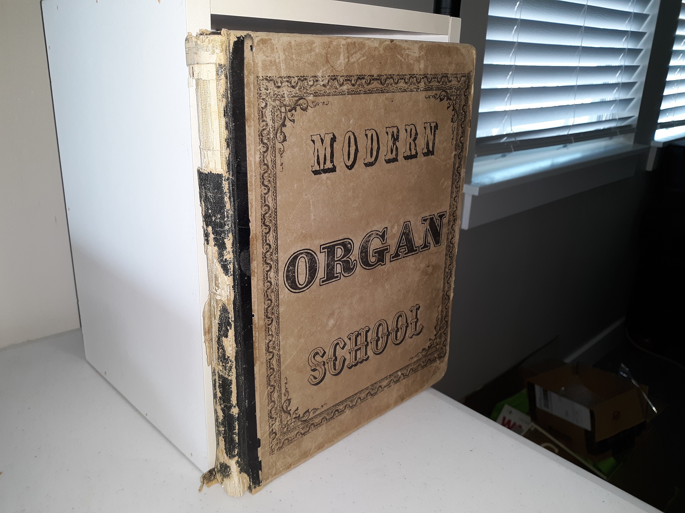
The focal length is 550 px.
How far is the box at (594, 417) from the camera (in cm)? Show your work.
Edges: (530, 411), (645, 411)
Actual span ~ 28.9 cm
Span in the image = 645 - 530 = 115 px
Distance from the camera = focal length * actual span / span in the image = 550 * 28.9 / 115 = 138.2 cm
